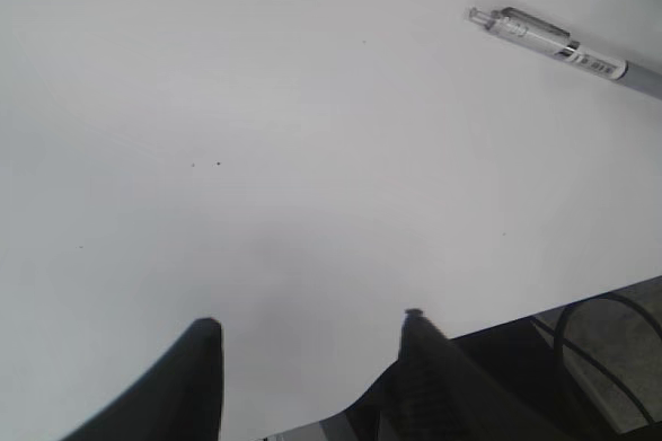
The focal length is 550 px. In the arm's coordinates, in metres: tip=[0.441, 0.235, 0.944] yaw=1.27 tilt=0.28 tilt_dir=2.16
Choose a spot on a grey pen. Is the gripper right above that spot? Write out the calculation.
Grey pen: pixel (566, 51)
Where the gripper would land: (247, 222)
Error right in the image ≈ 0.174 m
Error up in the image ≈ 0.092 m
Image right, in the arm's axes = (cos(yaw), sin(yaw)) = (cos(1.27), sin(1.27)) = (0.296, 0.955)
Image up, in the arm's axes = (-sin(yaw), cos(yaw)) = (-0.955, 0.296)
Move = error right × image right + error up × image up = 0.174 × (0.296, 0.955) + 0.092 × (-0.955, 0.296) = (-0.036, 0.193) m
New position = tip + move = (0.441, 0.235) + (-0.036, 0.193) = (0.405, 0.428) m
Length of the move = √((-0.036)² + 0.193²) = 0.196 m
Lined up (within 0.02 m)? 0.196 ≥ 0.02, so no
